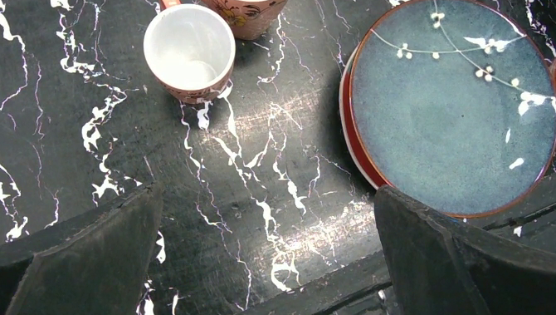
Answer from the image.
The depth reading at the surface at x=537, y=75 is thirty-five centimetres.
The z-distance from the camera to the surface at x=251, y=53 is thirty-seven centimetres.
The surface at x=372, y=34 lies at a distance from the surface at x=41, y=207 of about thirty-four centimetres.
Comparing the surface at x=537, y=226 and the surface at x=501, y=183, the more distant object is the surface at x=537, y=226.
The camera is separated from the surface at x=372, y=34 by thirty-three centimetres.
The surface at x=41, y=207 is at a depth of thirty-two centimetres.
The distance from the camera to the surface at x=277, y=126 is thirty-six centimetres.
